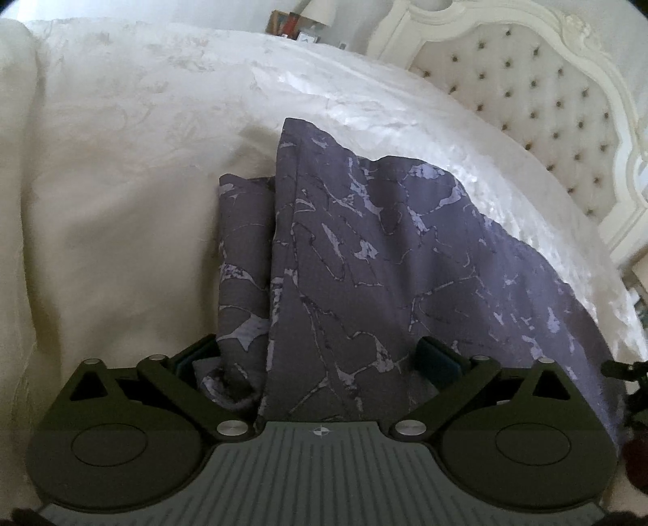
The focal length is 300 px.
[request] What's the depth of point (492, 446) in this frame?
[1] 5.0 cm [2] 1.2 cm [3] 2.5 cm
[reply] 1
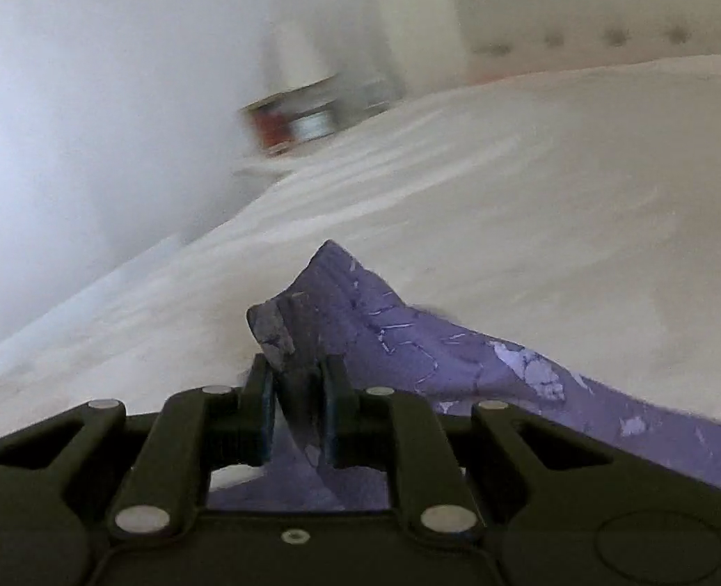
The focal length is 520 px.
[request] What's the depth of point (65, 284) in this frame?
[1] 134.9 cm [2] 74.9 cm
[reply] 1
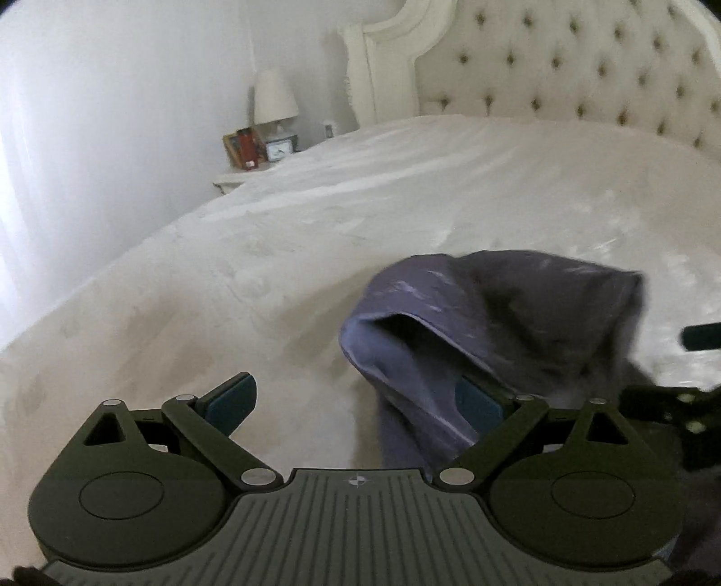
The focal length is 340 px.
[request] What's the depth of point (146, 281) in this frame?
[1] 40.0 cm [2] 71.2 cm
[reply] 1
